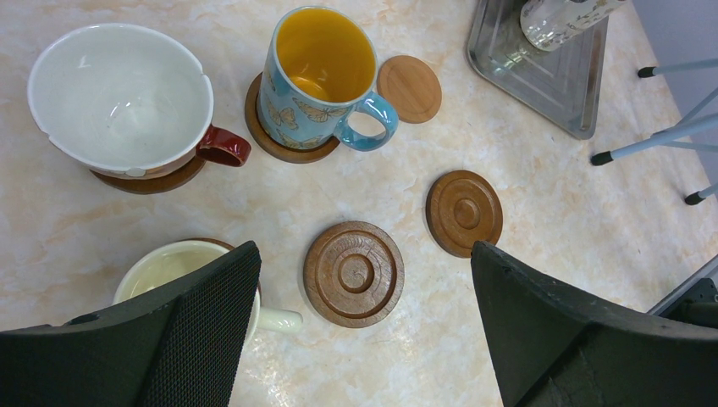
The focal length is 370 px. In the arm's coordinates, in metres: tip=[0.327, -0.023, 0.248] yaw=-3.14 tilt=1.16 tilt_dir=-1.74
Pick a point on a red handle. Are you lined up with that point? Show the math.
Red handle: pixel (223, 147)
Going straight down, the gripper lands at: (281, 280)
Error right in the picture ≈ -0.063 m
Error up in the picture ≈ 0.095 m
Picture right, in the arm's axes = (cos(yaw), sin(yaw)) = (cos(-3.14), sin(-3.14)) = (-1.000, -0.002)
Picture up, in the arm's axes = (-sin(yaw), cos(yaw)) = (0.002, -1.000)
Move = error right × picture right + error up × picture up = -0.063 × (-1.000, -0.002) + 0.095 × (0.002, -1.000) = (0.063, -0.095) m
Goal = tip + move = (0.327, -0.023) + (0.063, -0.095) = (0.390, -0.118) m
Distance to move = √(0.063² + (-0.095)²) = 0.114 m
Lined up (within 0.02 m)? 0.114 ≥ 0.02, so no
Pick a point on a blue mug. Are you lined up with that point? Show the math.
Blue mug: pixel (320, 67)
Going straight down, the gripper lands at: (281, 280)
Error right in the picture ≈ 0.017 m
Error up in the picture ≈ 0.202 m
Picture right, in the arm's axes = (cos(yaw), sin(yaw)) = (cos(-3.14), sin(-3.14)) = (-1.000, -0.002)
Picture up, in the arm's axes = (-sin(yaw), cos(yaw)) = (0.002, -1.000)
Move = error right × picture right + error up × picture up = 0.017 × (-1.000, -0.002) + 0.202 × (0.002, -1.000) = (-0.017, -0.202) m
Goal = tip + move = (0.327, -0.023) + (-0.017, -0.202) = (0.310, -0.225) m
Distance to move = √((-0.017)² + (-0.202)²) = 0.203 m
Lined up (within 0.02 m)? 0.203 ≥ 0.02, so no
